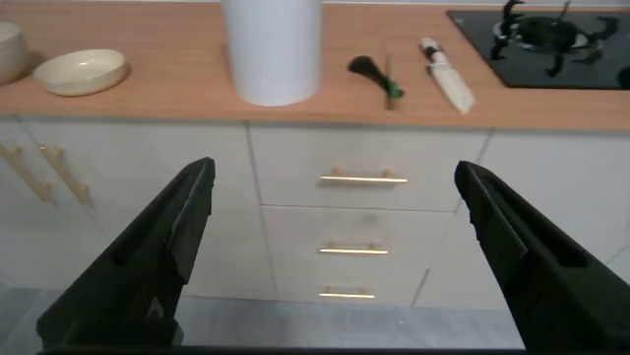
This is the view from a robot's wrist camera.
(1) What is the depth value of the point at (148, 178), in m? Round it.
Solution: Around 0.60 m
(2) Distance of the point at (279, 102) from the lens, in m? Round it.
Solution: Around 0.47 m
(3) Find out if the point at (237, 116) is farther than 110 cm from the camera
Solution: No
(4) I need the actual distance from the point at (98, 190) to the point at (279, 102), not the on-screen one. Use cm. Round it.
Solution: Around 44 cm
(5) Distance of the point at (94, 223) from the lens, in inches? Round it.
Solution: Around 28 in
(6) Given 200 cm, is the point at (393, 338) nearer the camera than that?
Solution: Yes
